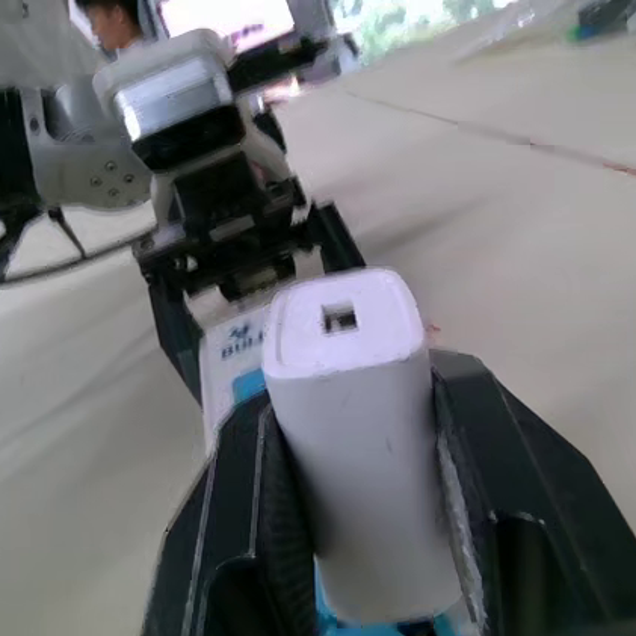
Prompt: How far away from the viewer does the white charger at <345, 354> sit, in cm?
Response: 7.7 centimetres.

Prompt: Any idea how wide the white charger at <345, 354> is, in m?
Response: 0.019 metres.

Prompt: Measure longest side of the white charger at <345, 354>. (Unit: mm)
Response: 53 millimetres.

